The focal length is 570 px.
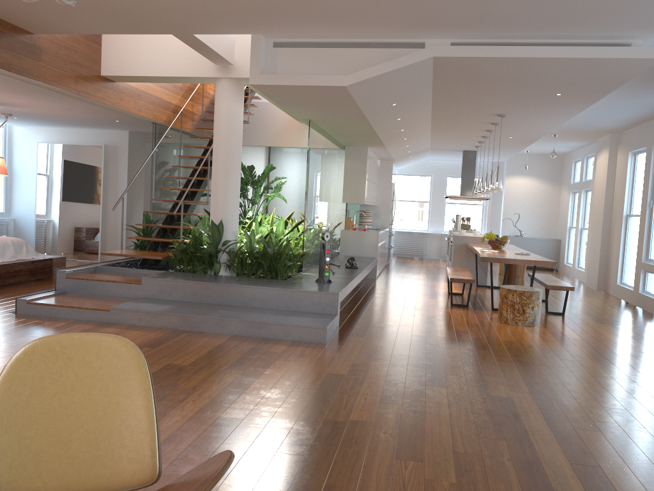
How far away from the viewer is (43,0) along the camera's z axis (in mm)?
4468

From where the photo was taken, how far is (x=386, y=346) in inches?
198

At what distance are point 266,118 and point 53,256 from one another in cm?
451

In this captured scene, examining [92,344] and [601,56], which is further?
[601,56]

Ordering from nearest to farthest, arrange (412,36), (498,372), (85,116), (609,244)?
1. (498,372)
2. (412,36)
3. (85,116)
4. (609,244)

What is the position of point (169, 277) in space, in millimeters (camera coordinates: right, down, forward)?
(-1665, 341, 5991)

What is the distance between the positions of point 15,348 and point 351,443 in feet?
9.52

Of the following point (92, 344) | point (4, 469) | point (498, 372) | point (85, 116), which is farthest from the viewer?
point (85, 116)

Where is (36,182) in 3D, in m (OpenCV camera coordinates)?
(-5.26, -1.14, 10.24)

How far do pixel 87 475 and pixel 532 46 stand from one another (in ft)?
14.6

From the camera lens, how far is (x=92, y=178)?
33.0 ft

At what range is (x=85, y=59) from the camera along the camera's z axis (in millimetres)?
6242

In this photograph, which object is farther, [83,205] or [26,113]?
[83,205]

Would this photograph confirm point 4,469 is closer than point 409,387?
Yes

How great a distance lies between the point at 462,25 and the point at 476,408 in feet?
9.63

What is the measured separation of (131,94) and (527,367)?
569 cm

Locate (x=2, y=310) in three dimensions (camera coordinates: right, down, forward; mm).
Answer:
(-3247, 649, 5674)

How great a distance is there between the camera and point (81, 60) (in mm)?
6163

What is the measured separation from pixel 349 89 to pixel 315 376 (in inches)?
101

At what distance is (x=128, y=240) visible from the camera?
10.2 metres

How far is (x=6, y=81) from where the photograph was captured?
6.01 metres

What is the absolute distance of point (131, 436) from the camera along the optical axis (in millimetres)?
1803

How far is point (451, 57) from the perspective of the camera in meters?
4.81
